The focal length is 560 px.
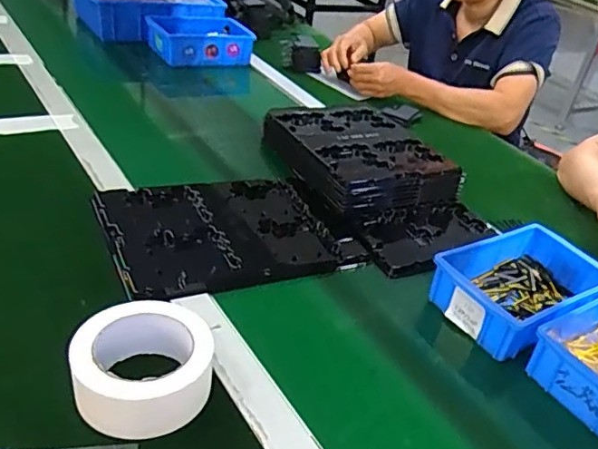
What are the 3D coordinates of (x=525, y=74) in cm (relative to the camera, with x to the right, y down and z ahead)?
(46.8, -30.9, 113.4)

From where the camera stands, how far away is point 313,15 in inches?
80.05

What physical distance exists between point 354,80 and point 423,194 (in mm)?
412

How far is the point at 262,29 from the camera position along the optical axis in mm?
1283

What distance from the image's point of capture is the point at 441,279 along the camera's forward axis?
61.9cm

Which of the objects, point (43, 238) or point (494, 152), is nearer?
point (43, 238)

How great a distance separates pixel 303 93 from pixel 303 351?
72.3 cm

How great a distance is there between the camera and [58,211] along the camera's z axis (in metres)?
0.681

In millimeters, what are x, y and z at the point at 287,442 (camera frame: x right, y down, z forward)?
(-10, 184, 461)

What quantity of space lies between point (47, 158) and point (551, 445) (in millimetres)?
698

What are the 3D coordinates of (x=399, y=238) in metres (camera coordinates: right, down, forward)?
(0.146, 0.020, 0.797)

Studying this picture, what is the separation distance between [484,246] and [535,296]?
0.300ft

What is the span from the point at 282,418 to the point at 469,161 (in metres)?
0.647

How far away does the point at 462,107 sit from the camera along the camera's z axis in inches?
43.34

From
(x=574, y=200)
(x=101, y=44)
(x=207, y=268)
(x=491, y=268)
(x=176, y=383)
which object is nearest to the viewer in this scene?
(x=176, y=383)

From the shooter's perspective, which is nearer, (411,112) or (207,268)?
(207,268)

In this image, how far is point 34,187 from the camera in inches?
28.17

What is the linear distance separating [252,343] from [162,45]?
2.242ft

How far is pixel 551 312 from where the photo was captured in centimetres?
56.2

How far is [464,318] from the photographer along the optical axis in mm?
599

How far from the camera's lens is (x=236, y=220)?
714 mm

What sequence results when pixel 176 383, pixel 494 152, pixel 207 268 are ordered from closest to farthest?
pixel 176 383, pixel 207 268, pixel 494 152
